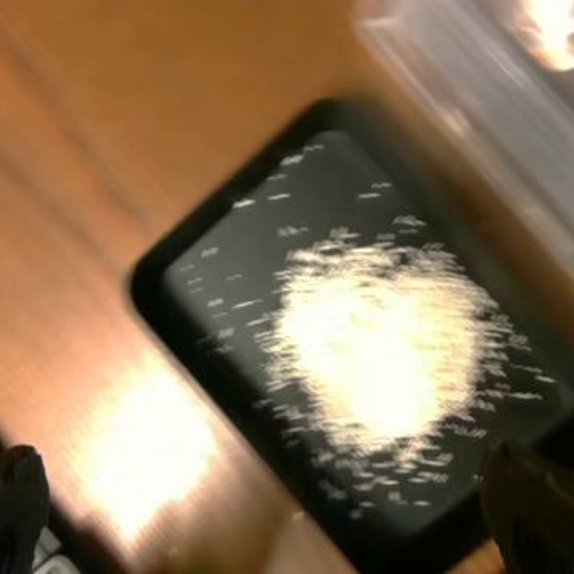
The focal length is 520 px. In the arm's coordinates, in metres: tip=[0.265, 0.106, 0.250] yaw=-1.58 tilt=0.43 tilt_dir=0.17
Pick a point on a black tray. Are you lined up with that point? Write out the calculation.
Black tray: at (329, 182)
Spot straight below the gripper: (289, 325)
Gap right in the image ≈ 0.025 m
Gap up in the image ≈ 0.097 m
Image right, in the arm's axes = (cos(yaw), sin(yaw)) = (cos(-1.58), sin(-1.58)) = (-0.009, -1.000)
Image up, in the arm's axes = (-sin(yaw), cos(yaw)) = (1.000, -0.009)
Move = gap right × image right + gap up × image up = 0.025 × (-0.009, -1.000) + 0.097 × (1.000, -0.009) = (0.097, -0.026) m
Goal = tip + move = (0.265, 0.106) + (0.097, -0.026) = (0.362, 0.080) m
Distance to move = √(0.097² + (-0.026)²) = 0.100 m
Lined up (within 0.02 m)? 0.100 ≥ 0.02, so no
